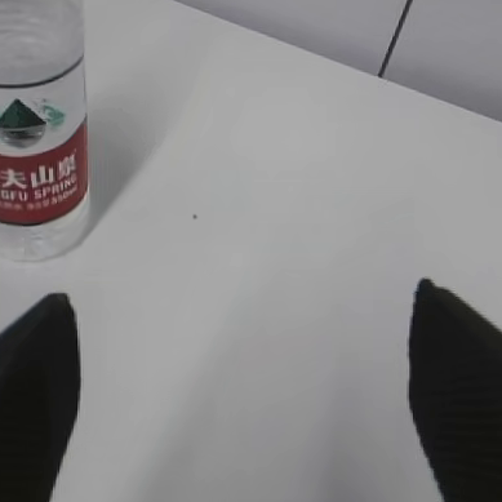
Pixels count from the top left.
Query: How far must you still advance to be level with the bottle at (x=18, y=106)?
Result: Something like 15.7 centimeters.
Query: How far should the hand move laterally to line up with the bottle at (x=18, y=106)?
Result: Maybe 9.1 centimeters to the left.
